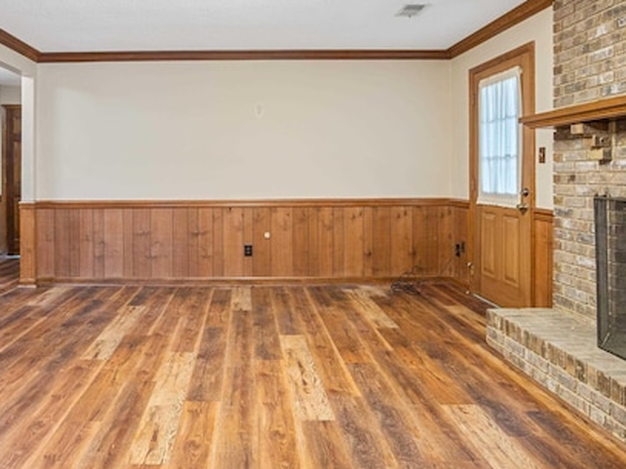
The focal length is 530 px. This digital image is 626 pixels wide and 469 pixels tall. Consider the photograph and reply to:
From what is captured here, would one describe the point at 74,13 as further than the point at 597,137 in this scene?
Yes

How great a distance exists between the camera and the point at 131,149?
17.5 feet

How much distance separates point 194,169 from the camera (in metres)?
5.41

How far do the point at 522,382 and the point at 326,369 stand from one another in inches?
40.6

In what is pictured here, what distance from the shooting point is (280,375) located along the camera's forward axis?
298 cm

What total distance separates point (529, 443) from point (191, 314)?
271 centimetres

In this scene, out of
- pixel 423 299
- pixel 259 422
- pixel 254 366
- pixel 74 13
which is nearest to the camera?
pixel 259 422

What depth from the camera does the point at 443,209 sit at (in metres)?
5.71

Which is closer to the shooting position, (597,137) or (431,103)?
(597,137)

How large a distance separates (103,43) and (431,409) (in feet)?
13.9

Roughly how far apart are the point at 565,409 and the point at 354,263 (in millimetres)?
3066

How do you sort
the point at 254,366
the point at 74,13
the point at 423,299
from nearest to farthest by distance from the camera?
the point at 254,366 < the point at 74,13 < the point at 423,299

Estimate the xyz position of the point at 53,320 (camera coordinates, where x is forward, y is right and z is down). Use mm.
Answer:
(3965, -2021, 671)

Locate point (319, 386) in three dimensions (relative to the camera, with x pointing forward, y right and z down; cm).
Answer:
(285, 2, 80)

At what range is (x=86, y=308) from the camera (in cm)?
438

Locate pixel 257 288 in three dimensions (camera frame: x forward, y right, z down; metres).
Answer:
(5.35, -0.57, 0.54)

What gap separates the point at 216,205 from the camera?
5.44m

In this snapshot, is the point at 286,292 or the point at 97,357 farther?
the point at 286,292

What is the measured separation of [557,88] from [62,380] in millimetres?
3627

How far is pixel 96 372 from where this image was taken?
2.92 metres

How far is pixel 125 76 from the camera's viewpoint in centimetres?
524

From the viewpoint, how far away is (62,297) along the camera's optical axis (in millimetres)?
4737

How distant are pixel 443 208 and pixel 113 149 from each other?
3.49m
